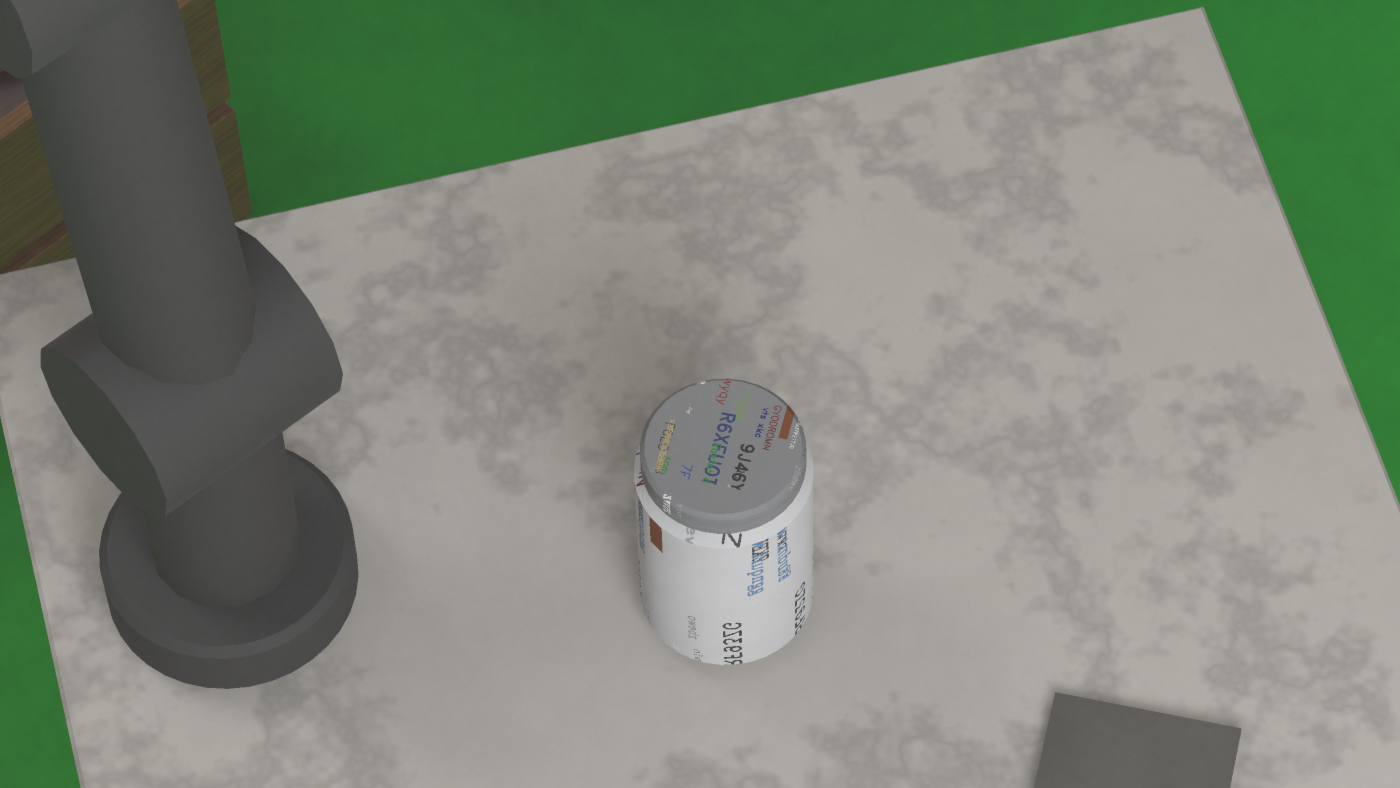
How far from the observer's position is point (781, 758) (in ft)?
7.004

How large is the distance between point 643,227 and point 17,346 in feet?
0.968

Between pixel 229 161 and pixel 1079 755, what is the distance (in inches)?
43.79

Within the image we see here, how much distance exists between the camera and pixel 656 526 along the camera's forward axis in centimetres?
207.8

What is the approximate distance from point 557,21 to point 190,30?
353mm

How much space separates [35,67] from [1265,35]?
156.4 cm

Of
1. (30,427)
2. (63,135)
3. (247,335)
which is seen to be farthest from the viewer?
(30,427)

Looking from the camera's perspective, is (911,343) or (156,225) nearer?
(156,225)

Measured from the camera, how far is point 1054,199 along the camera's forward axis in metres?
2.290

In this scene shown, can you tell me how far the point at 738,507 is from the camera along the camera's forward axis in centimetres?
205.6

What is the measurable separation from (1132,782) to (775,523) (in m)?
0.198

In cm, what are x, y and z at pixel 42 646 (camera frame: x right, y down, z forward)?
(-40.2, 15.5, 299.8)

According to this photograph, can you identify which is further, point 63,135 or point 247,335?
point 247,335

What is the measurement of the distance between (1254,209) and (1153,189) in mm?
48

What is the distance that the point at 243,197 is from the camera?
3133mm

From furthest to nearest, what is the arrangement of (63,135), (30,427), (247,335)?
(30,427) > (247,335) > (63,135)

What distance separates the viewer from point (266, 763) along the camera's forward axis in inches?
84.17

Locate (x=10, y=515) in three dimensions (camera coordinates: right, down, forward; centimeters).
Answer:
(-42.9, 7.6, 304.9)

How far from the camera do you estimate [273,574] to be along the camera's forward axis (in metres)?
2.135

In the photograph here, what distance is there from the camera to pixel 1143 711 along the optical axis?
2.139 m

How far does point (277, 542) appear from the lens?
2121 millimetres

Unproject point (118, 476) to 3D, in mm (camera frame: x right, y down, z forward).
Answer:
(-243, 34, 2045)
